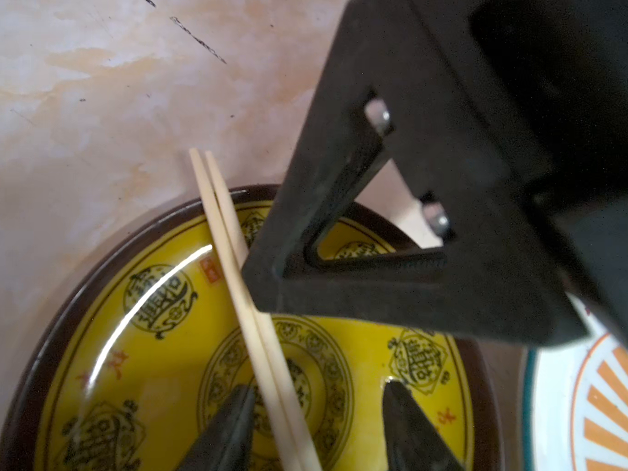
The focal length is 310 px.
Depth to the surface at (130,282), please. 0.109 m.
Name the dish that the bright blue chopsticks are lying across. The chopsticks are pale beige, not blue; they lie across a yellow plate with a dark rim.
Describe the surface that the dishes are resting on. They are on a pale, marble-patterned surface with a few dark marks.
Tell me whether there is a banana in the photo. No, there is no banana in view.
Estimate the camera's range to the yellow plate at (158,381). 0.107 m.
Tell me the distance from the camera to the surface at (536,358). 0.117 m.
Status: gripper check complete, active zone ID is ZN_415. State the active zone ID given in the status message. ZN_415
